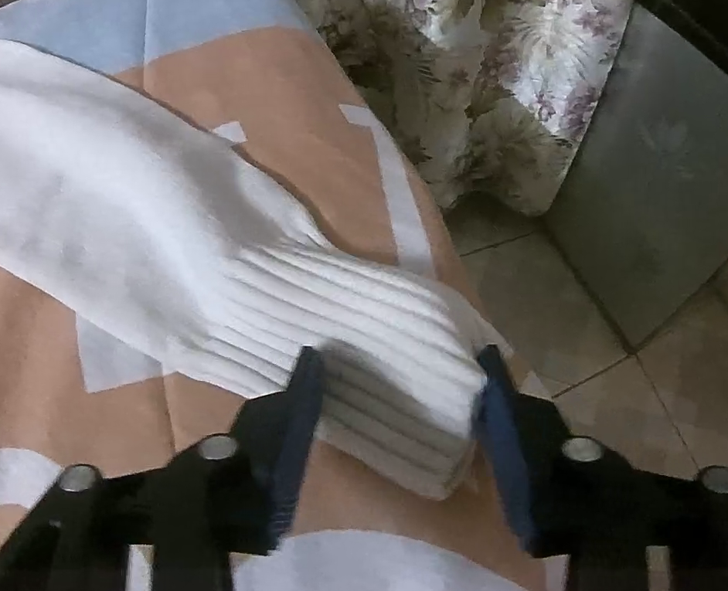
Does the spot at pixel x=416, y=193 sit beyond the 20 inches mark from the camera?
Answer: no
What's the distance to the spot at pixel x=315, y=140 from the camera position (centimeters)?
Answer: 18.5
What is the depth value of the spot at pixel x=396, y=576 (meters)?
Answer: 0.107
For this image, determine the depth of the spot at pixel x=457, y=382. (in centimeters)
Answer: 11.2
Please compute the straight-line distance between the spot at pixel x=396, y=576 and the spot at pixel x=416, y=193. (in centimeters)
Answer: 13.4
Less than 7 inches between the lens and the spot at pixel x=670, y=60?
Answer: no
